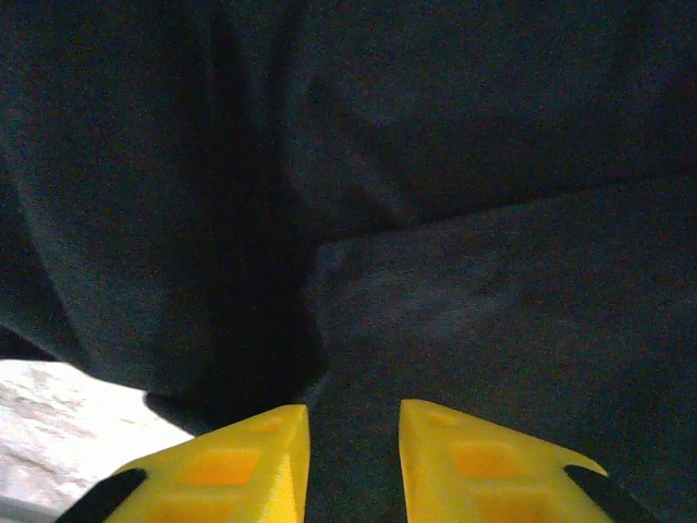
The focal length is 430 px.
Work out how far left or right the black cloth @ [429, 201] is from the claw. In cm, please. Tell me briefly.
About 2.3 cm to the right.

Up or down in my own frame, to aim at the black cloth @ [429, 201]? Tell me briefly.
Up, in the camera frame.

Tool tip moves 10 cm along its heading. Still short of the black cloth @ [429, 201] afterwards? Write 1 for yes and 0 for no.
0

